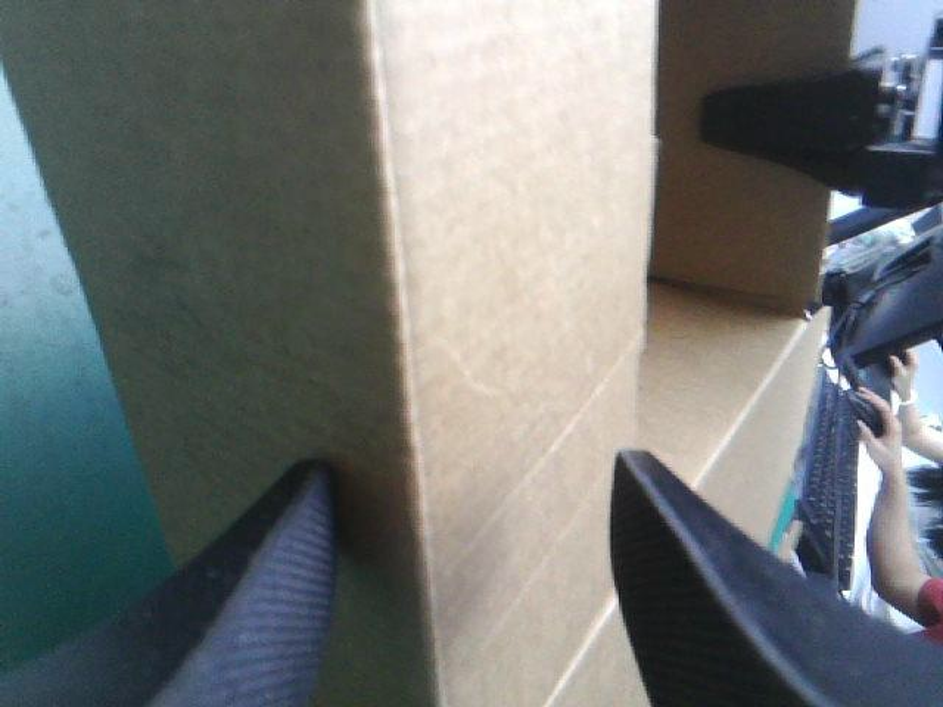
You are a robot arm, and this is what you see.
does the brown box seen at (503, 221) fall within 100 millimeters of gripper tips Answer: yes
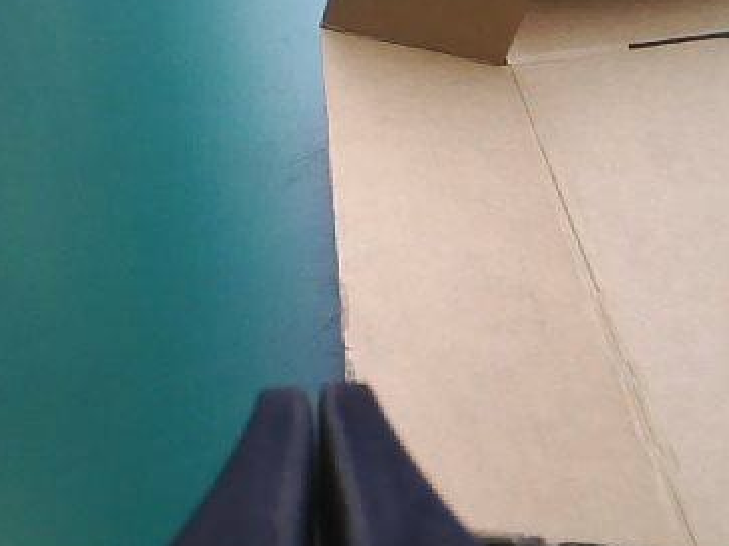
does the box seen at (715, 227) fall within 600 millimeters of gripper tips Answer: yes
